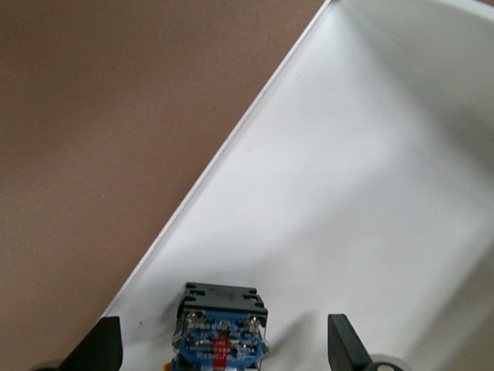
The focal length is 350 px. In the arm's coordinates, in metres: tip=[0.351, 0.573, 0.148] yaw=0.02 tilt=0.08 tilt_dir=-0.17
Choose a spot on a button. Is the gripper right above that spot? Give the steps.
Button: at (217, 346)
Going straight down, the gripper lands at: (224, 321)
Error right in the picture ≈ -0.003 m
Error up in the picture ≈ 0.007 m (as if seen from straight overhead; perspective puts the point's pixel below the landing spot)
Picture right, in the arm's axes = (cos(yaw), sin(yaw)) = (cos(0.02), sin(0.02)) = (1.000, 0.020)
Picture up, in the arm's axes = (-sin(yaw), cos(yaw)) = (-0.020, 1.000)
Move = error right × picture right + error up × picture up = -0.003 × (1.000, 0.020) + 0.007 × (-0.020, 1.000) = (-0.003, 0.007) m
Goal = tip + move = (0.351, 0.573) + (-0.003, 0.007) = (0.348, 0.580) m
Length of the move = √((-0.003)² + 0.007²) = 0.008 m
Lined up (within 0.02 m)? 0.008 < 0.02, so yes
